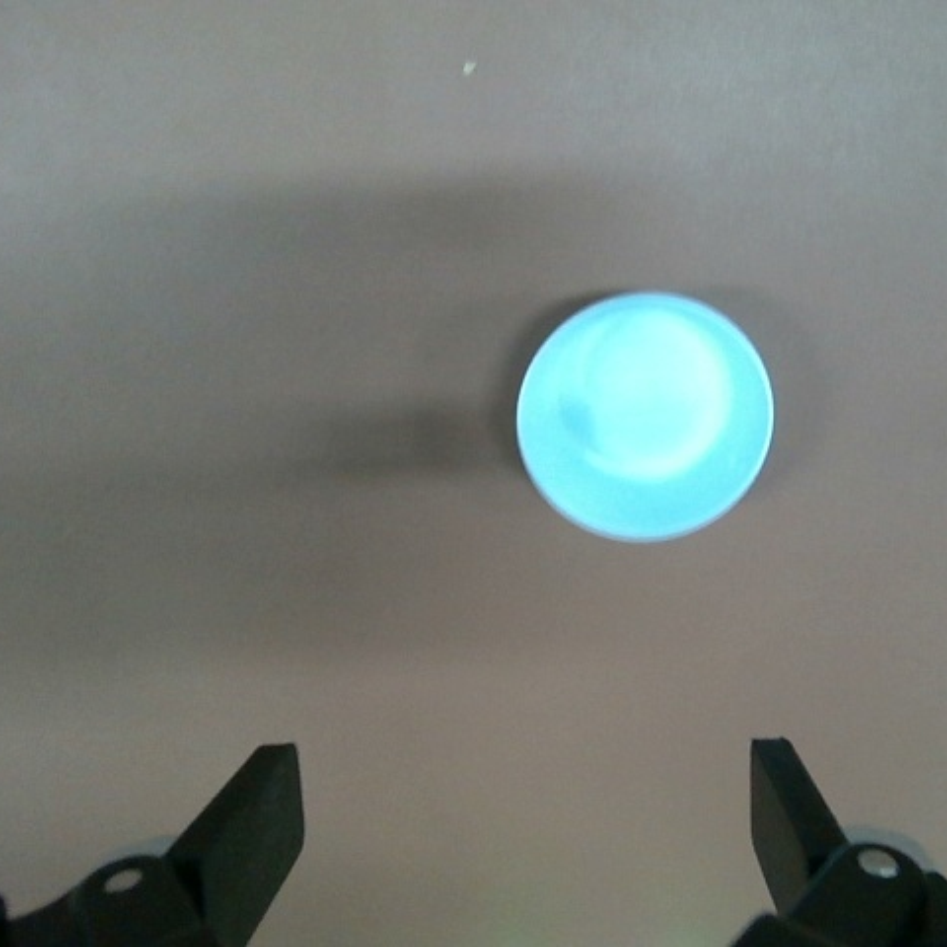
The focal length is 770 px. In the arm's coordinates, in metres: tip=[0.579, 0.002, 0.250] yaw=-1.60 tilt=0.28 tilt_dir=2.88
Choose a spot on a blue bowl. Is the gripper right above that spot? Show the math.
Blue bowl: pixel (644, 415)
Going straight down, the gripper lands at: (582, 407)
Gap right in the picture ≈ 0.031 m
Gap up in the picture ≈ -0.004 m
Picture right, in the arm's axes = (cos(yaw), sin(yaw)) = (cos(-1.60), sin(-1.60)) = (-0.029, -1.000)
Picture up, in the arm's axes = (-sin(yaw), cos(yaw)) = (1.000, -0.029)
Move = gap right × picture right + gap up × picture up = 0.031 × (-0.029, -1.000) + (-0.004) × (1.000, -0.029) = (-0.005, -0.031) m
New position = tip + move = (0.579, 0.002) + (-0.005, -0.031) = (0.574, -0.029) m
Distance to move = √((-0.005)² + (-0.031)²) = 0.031 m
Lined up (within 0.02 m)? 0.031 ≥ 0.02, so no
